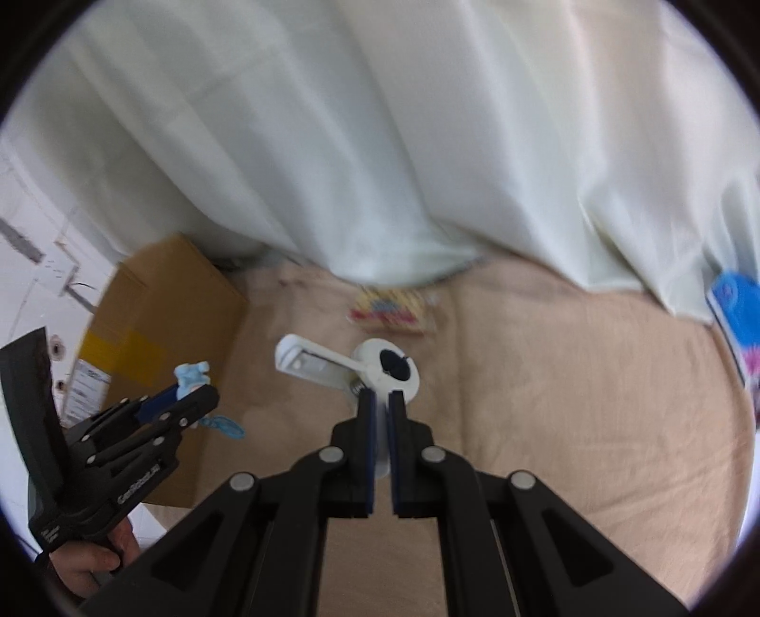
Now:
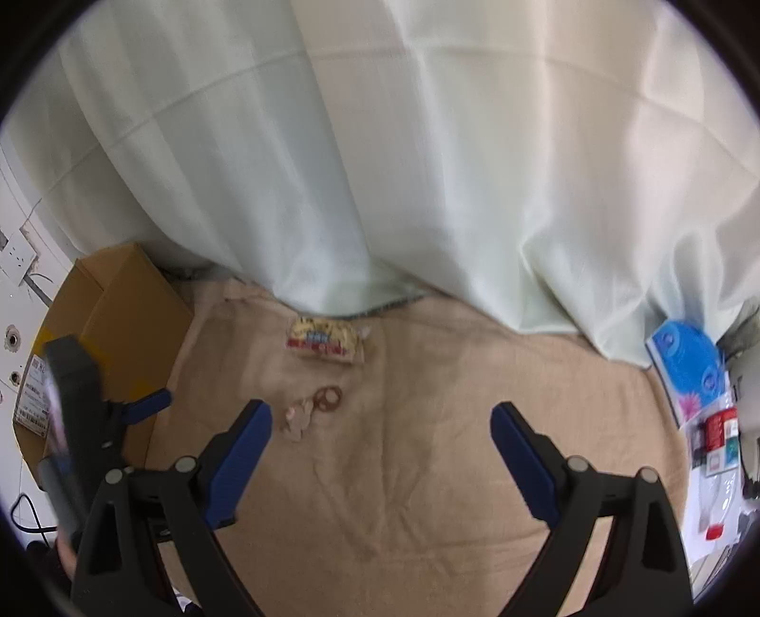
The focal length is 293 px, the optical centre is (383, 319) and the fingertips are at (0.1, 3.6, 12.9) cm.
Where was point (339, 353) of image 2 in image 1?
[410, 322]
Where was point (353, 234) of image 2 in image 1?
[411, 199]
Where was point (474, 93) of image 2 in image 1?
[517, 43]
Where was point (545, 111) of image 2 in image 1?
[584, 59]
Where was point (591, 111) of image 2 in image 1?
[626, 56]
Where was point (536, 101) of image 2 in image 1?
[574, 50]
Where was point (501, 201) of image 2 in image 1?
[558, 152]
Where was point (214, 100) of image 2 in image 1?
[252, 79]
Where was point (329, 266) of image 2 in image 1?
[388, 236]
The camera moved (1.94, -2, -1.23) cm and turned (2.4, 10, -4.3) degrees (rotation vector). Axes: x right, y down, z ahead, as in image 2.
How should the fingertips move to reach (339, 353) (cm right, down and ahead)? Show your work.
Same point in image 1: (410, 322)
Lens distortion: small
With the camera's turn undone = (410, 322) rotated by (-2.4, -10, 4.3) degrees = (358, 334)
Disparity in x = 358 - 339 = 19 px
Pixels from centre = 358 - 383 = -25 px
Depth = (focal length * move right - pixels from centre * move ahead) / disparity = (293 * 1.94 - (-25) * (-1.23)) / 19 = (568.42 - 30.75) / 19 = 537.67 / 19 = 28.3 cm
Right of the camera = (x - centre x) * depth / focal length = (339 - 383) * 28.3 / 293 = -4.2 cm
Down from the camera = (y - centre y) * depth / focal length = (353 - 319) * 28.3 / 293 = 3.3 cm
From the fingertips = (right, down, depth) - fingertips = (-4.2, 3.3, 28.3) - (0.1, 3.6, 12.9) = (-4.3, -0.3, 15.4) cm
Would closing now pinch that exact spot? no
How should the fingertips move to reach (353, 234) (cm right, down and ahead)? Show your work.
Same point in image 1: (411, 199)
Lens distortion: too large to triangulate
Depth by eye ≈ 31.5 cm
Right of the camera ≈ -3.3 cm
Down from the camera ≈ -9.6 cm
From the fingertips = (right, down, depth) - fingertips = (-3.3, -9.6, 31.5) - (0.1, 3.6, 12.9) = (-3.4, -13.2, 18.6) cm
Would closing now pinch that exact spot? no
